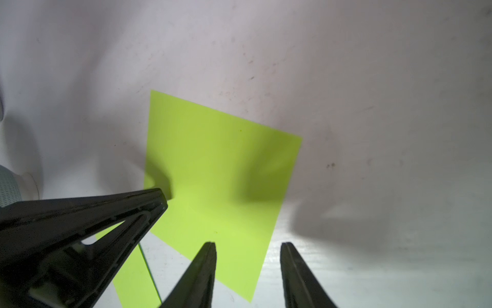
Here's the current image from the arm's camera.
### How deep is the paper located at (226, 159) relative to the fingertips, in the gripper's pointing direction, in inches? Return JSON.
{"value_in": 1.5}

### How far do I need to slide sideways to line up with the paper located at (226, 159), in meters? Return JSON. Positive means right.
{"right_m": -0.015}

